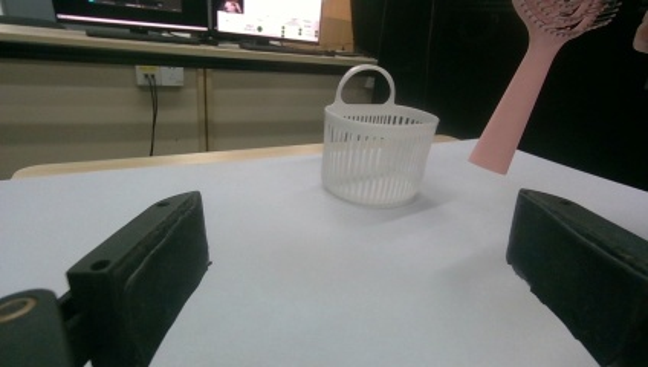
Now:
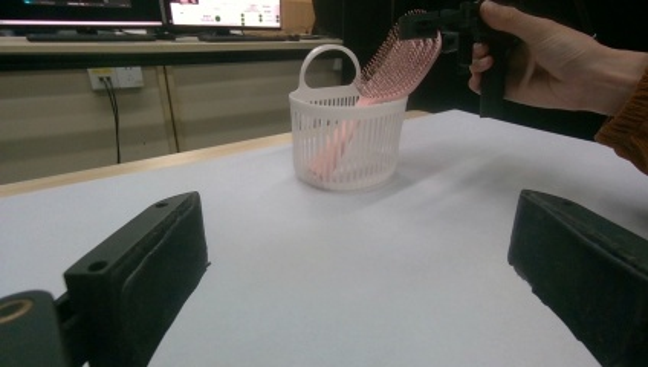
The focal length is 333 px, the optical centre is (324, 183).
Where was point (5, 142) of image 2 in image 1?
[53, 126]
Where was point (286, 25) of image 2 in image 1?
[323, 40]
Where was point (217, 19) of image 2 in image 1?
[259, 29]
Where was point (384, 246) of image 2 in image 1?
[401, 261]
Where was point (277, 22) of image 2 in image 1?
[315, 37]
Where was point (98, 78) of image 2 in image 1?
[144, 75]
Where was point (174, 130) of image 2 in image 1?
[206, 130]
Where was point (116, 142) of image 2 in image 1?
[152, 136]
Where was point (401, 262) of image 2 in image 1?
[416, 278]
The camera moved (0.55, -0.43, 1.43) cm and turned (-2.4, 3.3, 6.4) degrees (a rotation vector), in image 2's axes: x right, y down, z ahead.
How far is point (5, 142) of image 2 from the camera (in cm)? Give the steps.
In image 1: (53, 126)
Lens distortion: small
With the camera's turn undone = (53, 126) rotated by (2.4, -3.3, -6.4) degrees = (12, 142)
Disparity in x = 12 − 5 = 7 px, too small to triangulate
Depth ≈ 111.0 cm
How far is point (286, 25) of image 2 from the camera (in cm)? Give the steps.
In image 1: (323, 40)
Lens distortion: small
With the camera's turn undone = (323, 40) rotated by (2.4, -3.3, -6.4) degrees = (287, 25)
Disparity in x = 287 − 286 = 1 px, too small to triangulate
Depth ≈ 198.1 cm
